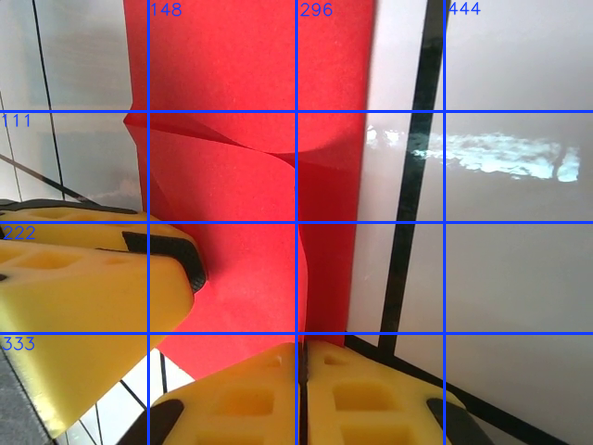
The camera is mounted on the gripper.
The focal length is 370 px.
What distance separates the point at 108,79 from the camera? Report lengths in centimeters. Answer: 13.8 cm.
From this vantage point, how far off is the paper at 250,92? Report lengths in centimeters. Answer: 8.9 cm.
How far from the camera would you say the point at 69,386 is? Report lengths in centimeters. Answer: 7.5 cm.
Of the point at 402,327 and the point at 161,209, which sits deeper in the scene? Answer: The point at 161,209.
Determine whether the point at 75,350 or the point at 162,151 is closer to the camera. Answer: The point at 75,350.
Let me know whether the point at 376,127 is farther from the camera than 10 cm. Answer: No.
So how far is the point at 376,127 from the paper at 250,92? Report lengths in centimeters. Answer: 3.5 cm.
